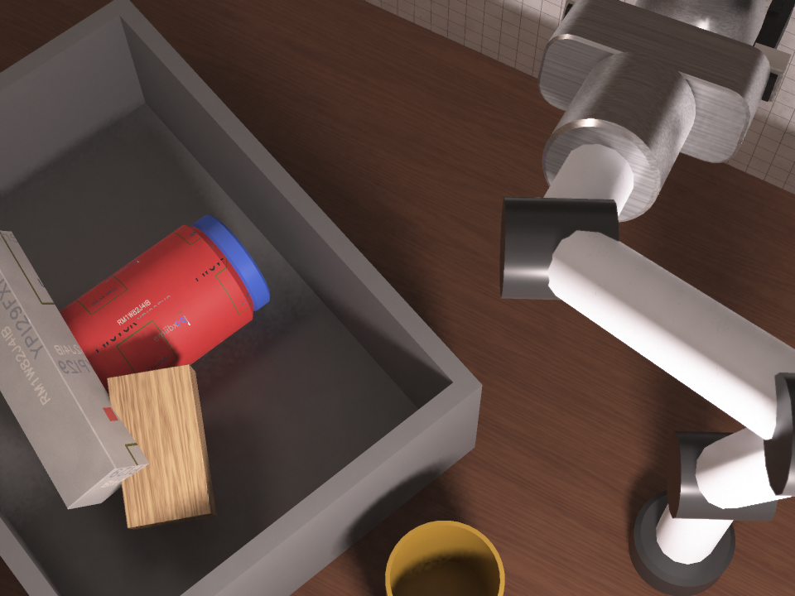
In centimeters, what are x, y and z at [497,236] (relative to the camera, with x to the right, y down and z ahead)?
(7.6, -4.7, 112.9)

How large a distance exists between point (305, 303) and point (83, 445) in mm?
230

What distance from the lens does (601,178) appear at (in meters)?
0.775

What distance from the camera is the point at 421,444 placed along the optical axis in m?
0.955

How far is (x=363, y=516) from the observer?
3.248 feet

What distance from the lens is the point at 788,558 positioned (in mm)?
1020

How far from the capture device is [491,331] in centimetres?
109.5

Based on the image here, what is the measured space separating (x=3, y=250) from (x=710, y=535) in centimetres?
49.6

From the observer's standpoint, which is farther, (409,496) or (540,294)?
(409,496)

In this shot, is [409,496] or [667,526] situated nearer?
[667,526]

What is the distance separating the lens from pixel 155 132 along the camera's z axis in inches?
45.94

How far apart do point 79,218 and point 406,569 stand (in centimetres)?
37.5

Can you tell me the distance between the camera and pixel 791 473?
602mm

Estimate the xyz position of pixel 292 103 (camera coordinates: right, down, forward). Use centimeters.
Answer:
(-8.4, -15.6, 118.1)

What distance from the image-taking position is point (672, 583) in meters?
0.982

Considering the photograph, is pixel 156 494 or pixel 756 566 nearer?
pixel 156 494

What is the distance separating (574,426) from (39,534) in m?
0.385
